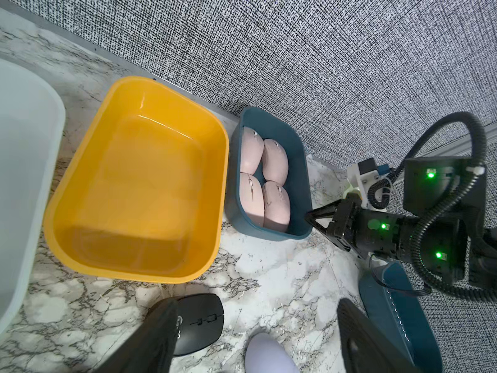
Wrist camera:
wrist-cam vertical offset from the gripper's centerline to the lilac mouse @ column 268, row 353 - Down by 22 centimeters
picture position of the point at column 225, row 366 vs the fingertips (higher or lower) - Lower
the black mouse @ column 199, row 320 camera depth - 25 centimeters
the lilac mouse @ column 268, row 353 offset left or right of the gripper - Right by 2 centimeters
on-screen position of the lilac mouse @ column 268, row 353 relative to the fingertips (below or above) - Below
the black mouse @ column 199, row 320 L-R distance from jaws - Left by 6 centimeters
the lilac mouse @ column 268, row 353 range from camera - 28 centimeters
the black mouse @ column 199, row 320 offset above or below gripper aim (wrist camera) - Down by 15 centimeters
